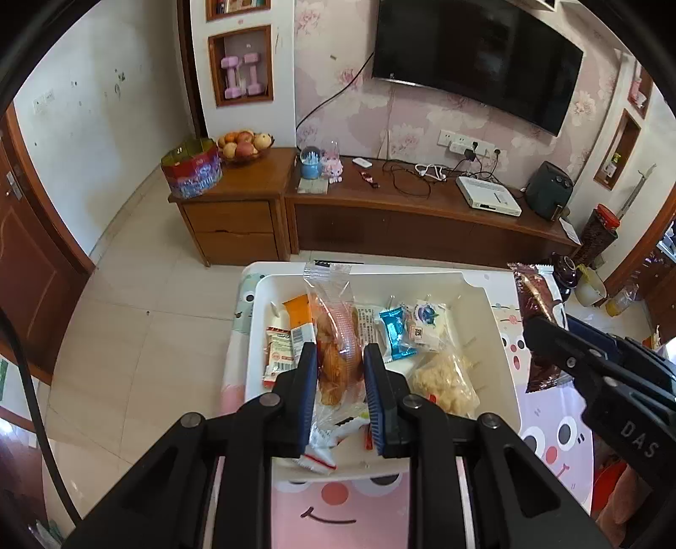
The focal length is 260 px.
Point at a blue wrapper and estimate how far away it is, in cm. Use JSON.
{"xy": [395, 328], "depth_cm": 35.8}
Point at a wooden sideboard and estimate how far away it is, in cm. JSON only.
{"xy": [235, 224], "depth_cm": 101.5}
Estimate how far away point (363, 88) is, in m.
0.946
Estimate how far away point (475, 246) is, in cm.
121.4
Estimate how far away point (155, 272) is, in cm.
123.9
